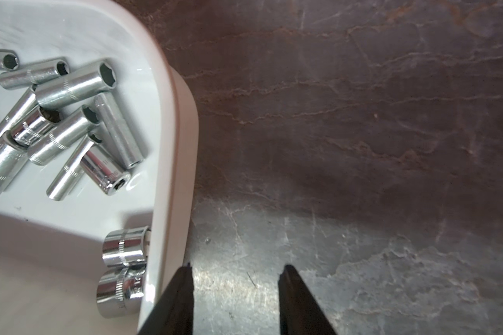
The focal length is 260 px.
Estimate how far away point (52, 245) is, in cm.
17.9
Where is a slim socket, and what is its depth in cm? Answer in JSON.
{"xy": [93, 80], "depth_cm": 16.3}
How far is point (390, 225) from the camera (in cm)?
13.9
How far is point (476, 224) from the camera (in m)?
0.131
